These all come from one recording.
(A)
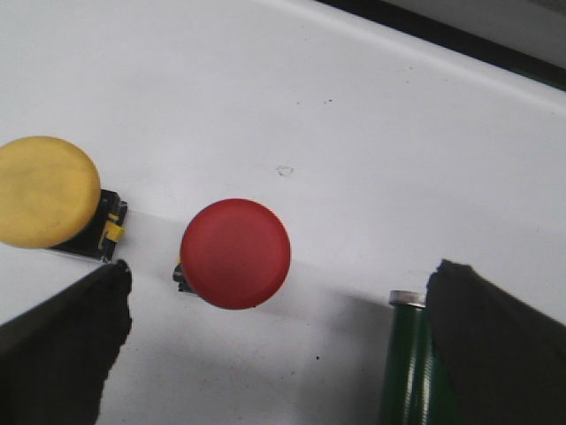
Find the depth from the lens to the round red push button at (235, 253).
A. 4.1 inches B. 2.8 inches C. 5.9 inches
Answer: C
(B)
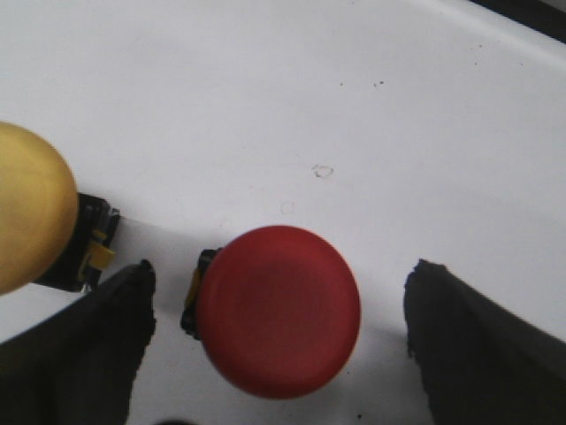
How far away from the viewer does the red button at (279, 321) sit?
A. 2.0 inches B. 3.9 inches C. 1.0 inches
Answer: B
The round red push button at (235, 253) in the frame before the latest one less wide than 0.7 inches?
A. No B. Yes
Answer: A
